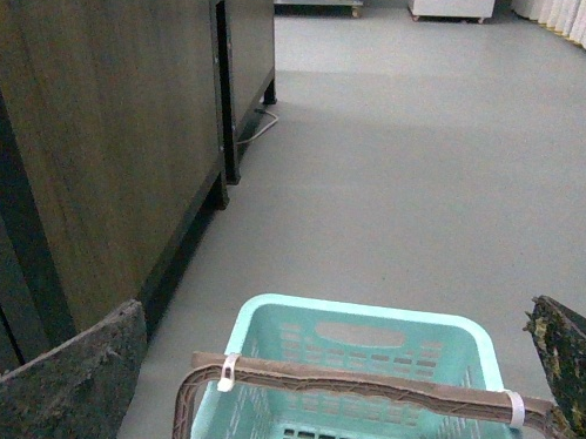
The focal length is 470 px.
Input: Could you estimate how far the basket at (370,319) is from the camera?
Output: Approx. 54.8 centimeters.
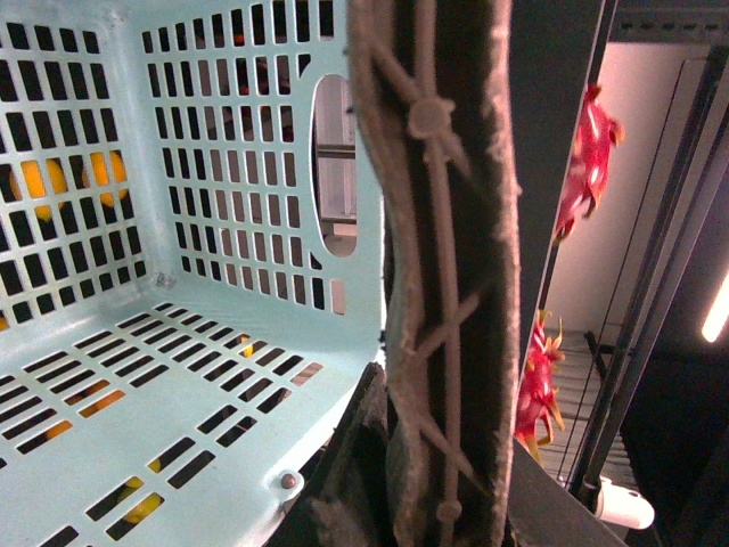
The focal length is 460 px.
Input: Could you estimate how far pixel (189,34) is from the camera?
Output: Approx. 28.4 centimeters.
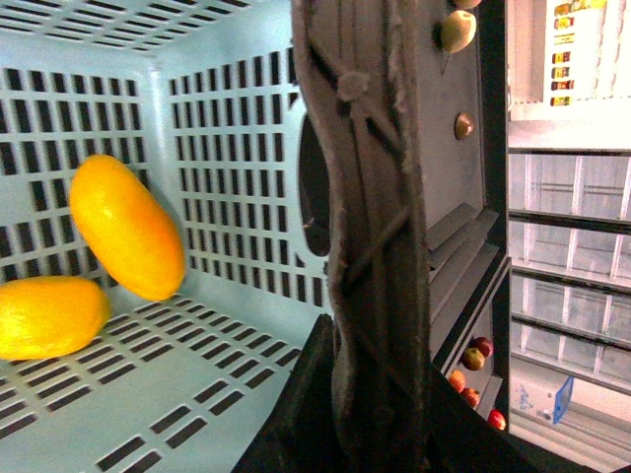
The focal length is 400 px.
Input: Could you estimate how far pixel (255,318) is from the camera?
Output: Approx. 31.0 centimeters.
